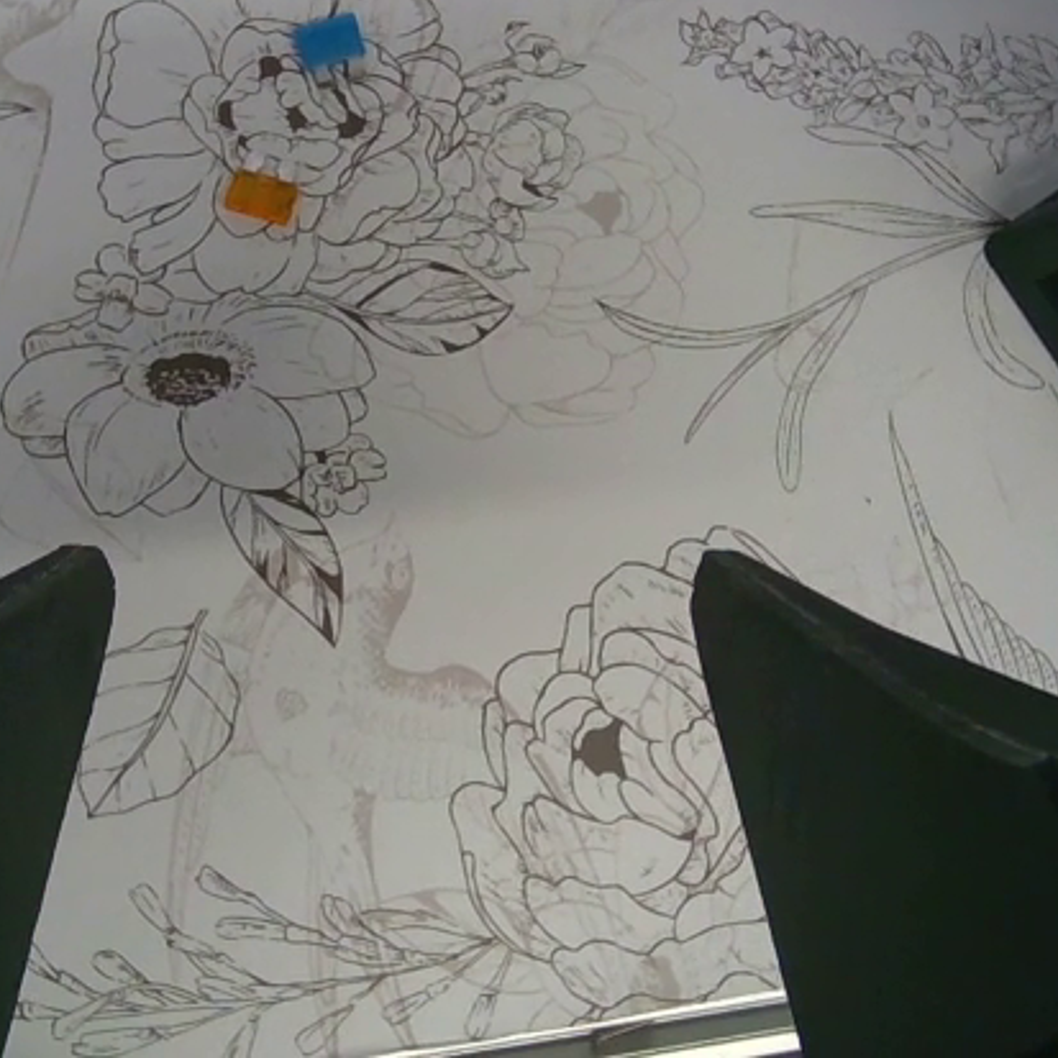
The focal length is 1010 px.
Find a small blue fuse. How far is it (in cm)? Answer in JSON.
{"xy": [334, 39], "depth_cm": 28.7}
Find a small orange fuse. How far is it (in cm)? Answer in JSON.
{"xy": [265, 198], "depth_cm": 28.2}
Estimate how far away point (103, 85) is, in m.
0.282
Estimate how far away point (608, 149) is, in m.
0.295
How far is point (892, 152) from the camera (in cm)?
30.5
